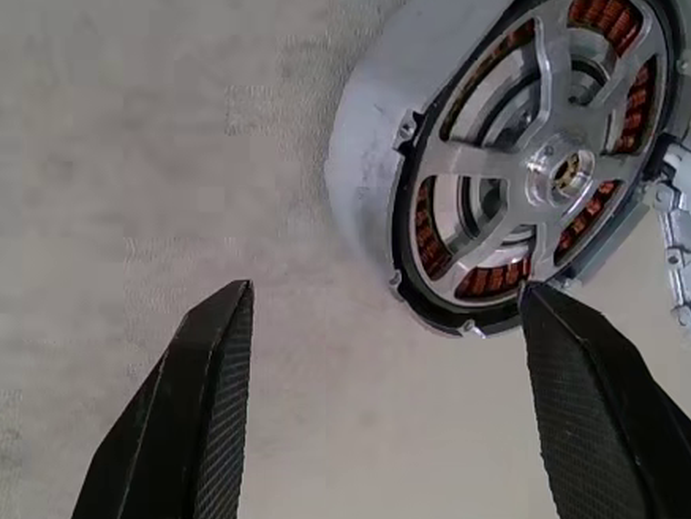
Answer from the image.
How far from the spot at pixel (427, 56) is the spoked rotor at (539, 171)?
Options: 7.0 cm | 4.9 cm
Answer: 4.9 cm
Quick one: depth of the spoked rotor at (539, 171)?
Options: 9.5 cm | 16.1 cm
Answer: 16.1 cm
Tell me the distance between the camera and the spot at pixel (332, 518).
Options: 10.4 cm | 22.7 cm
Answer: 22.7 cm
Measure the straight-line distance from the spot at pixel (59, 293) to the spot at pixel (139, 56).
Options: 3.4 cm | 5.5 cm
Answer: 5.5 cm
